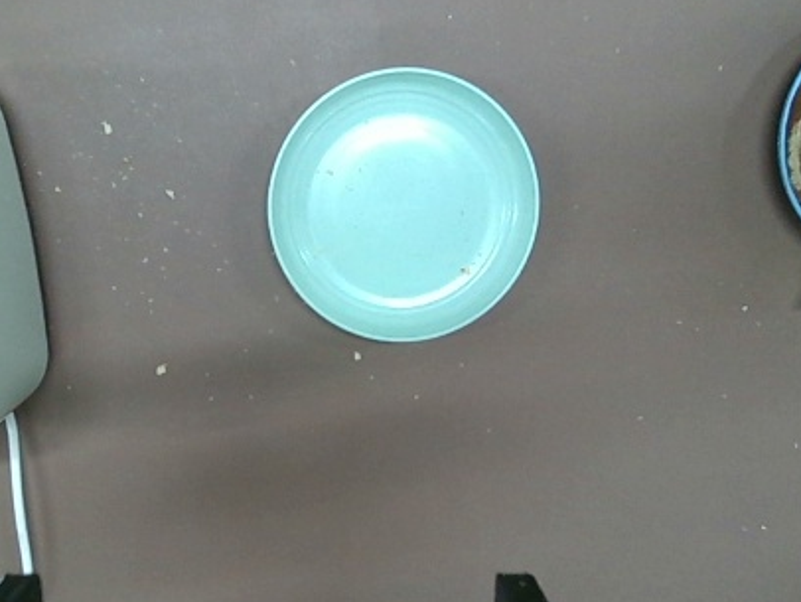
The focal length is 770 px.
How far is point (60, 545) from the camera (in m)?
0.610
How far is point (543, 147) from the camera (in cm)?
57.6
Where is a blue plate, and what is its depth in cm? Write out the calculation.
Position in the image: (403, 184)
Opposite edges: (403, 68), (403, 340)
Span in pixels = 340 - 68 = 272 px
True span ~ 19.8 cm
Distance from the camera = focal length * true span / span in pixels = 770 * 19.8 / 272 = 56.1 cm
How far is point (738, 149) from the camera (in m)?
0.585
